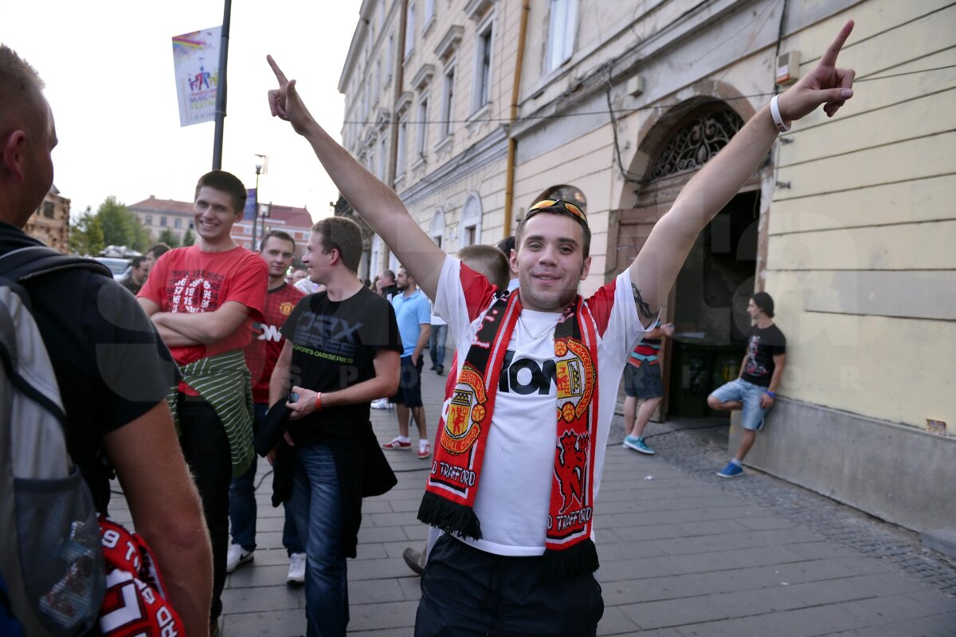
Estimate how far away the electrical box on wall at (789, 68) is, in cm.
577.0
